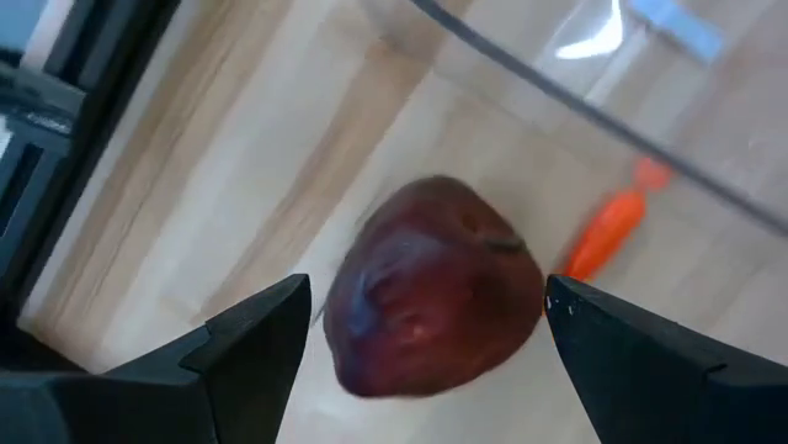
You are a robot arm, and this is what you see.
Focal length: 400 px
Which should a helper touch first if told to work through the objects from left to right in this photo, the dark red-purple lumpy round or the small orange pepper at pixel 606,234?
the dark red-purple lumpy round
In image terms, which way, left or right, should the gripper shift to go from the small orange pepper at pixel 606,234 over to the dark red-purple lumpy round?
left
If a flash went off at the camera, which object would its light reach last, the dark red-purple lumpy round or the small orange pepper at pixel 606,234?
the small orange pepper
